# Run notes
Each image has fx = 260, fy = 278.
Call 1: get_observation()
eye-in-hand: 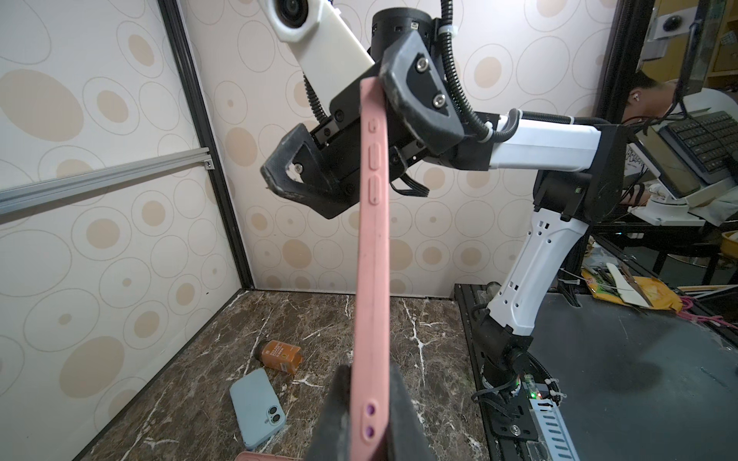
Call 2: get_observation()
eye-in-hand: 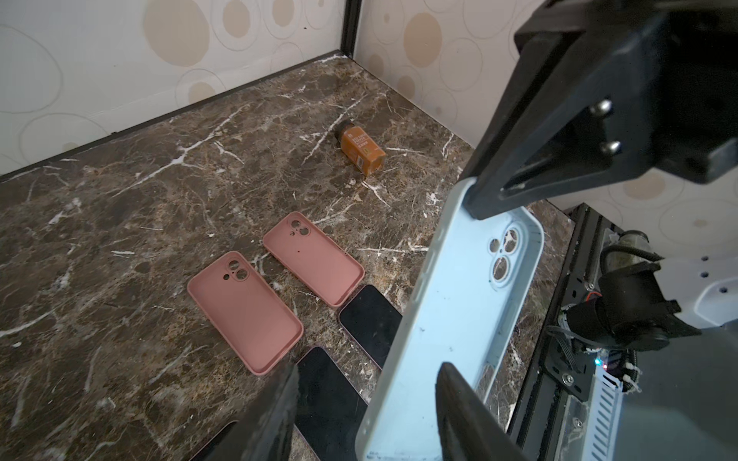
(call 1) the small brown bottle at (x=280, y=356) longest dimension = 4.0 inches
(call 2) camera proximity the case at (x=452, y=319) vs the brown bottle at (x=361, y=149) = the case
